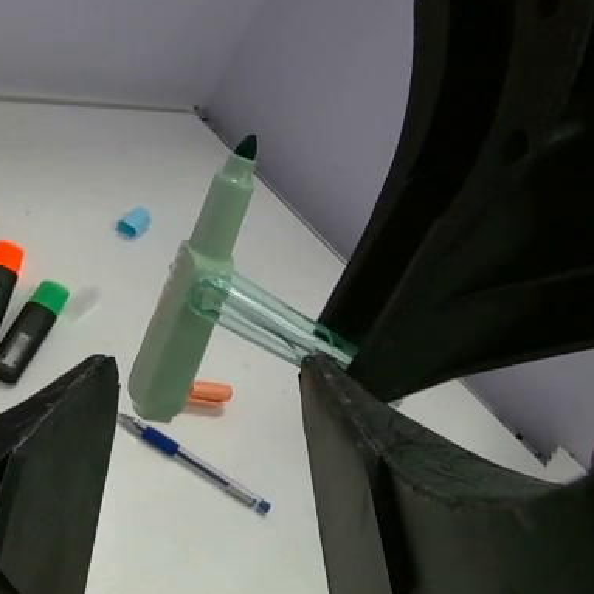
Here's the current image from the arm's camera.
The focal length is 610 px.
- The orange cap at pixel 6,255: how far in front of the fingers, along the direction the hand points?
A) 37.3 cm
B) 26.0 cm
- B) 26.0 cm
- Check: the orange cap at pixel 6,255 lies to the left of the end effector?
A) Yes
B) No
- A) Yes
